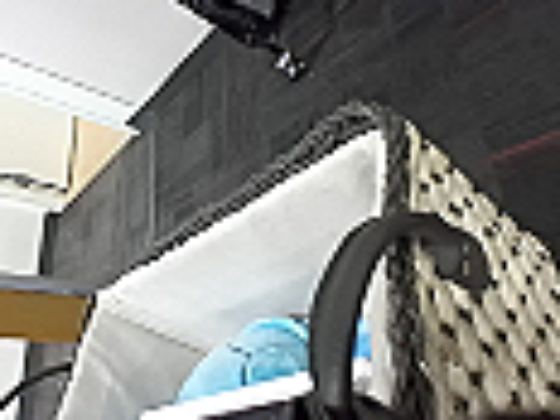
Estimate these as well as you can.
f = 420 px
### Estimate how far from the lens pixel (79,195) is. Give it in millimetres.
2967 mm

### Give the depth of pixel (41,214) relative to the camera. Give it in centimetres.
302.9 cm

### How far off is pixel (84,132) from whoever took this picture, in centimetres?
319.7 cm

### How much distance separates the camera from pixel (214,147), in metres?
1.678 m

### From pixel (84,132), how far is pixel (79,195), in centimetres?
55.4 cm

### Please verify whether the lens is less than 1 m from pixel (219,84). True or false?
False

